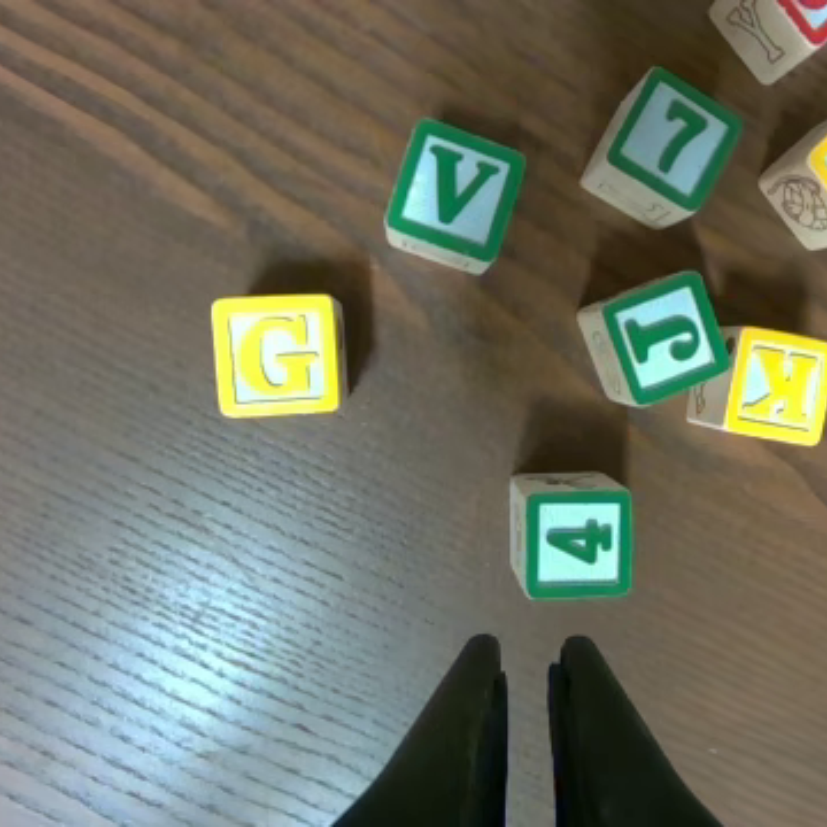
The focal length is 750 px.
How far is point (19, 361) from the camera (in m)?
0.209
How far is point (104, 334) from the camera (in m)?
0.212
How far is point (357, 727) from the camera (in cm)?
23.2
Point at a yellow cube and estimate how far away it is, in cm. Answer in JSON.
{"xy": [279, 331], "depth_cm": 18.9}
